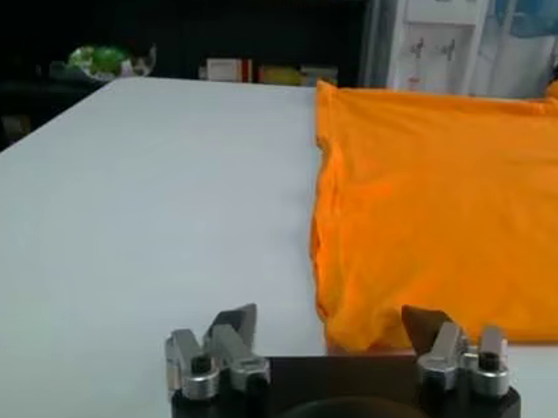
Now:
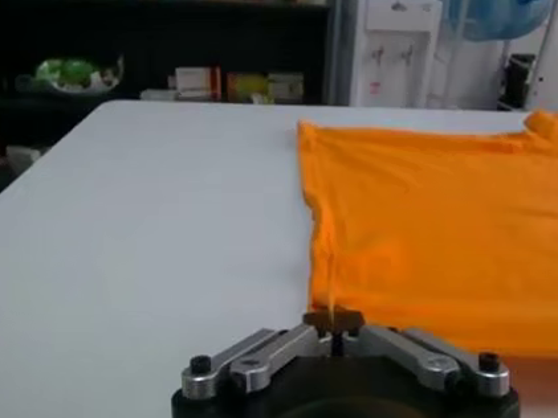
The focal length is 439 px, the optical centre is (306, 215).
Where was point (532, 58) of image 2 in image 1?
out of view
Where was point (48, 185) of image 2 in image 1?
[41, 158]
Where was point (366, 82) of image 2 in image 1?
[404, 77]
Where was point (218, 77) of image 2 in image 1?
[249, 69]
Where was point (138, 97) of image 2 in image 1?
hidden
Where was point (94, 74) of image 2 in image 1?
[126, 62]
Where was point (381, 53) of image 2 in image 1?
[420, 47]
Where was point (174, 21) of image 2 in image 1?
[208, 11]
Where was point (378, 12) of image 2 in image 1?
[419, 3]
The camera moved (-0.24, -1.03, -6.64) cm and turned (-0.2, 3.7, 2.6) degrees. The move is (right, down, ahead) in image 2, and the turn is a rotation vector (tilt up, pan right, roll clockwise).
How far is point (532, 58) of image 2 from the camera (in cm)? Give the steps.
Same point in image 1: out of view, so can't triangulate
Depth by eye ≈ 177.6 cm
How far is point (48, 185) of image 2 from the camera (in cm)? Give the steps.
Same point in image 1: (41, 158)
Lens distortion: small
Without the rotation = (41, 158) rotated by (0.2, -3.7, -2.6) degrees = (-2, 167)
Shift in x = -2 - 48 = -50 px
Pixels from centre = -2 - 306 = -308 px
Depth = (focal length * move right - pixels from centre * move ahead) / shift = (439 * (-0.24) - (-308) * (-6.64)) / (-50) = (-105.36 - 2045.12) / (-50) = -2150.48 / (-50) = 43.0 cm
